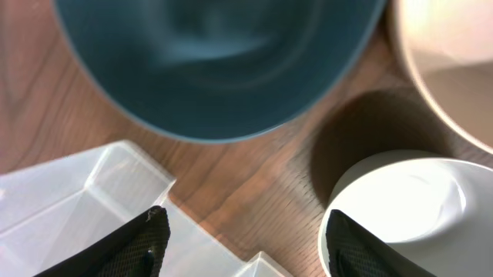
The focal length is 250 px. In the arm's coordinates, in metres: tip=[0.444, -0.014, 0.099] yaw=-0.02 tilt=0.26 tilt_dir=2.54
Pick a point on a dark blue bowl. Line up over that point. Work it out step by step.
Dark blue bowl: at (212, 89)
Where the gripper would land: (275, 144)
Error right in the picture ≈ -0.048 m
Error up in the picture ≈ 0.042 m
Picture right, in the arm's axes = (cos(yaw), sin(yaw)) = (cos(-0.02), sin(-0.02)) = (1.000, -0.020)
Picture up, in the arm's axes = (-sin(yaw), cos(yaw)) = (0.020, 1.000)
Move = error right * picture right + error up * picture up = -0.048 * (1.000, -0.020) + 0.042 * (0.020, 1.000) = (-0.047, 0.043) m
New position = tip + move = (0.444, -0.014) + (-0.047, 0.043) = (0.397, 0.029) m
Distance to move = sqrt((-0.047)^2 + 0.043^2) = 0.064 m
Already lined up (within 0.02 m)? 0.064 >= 0.02, so no
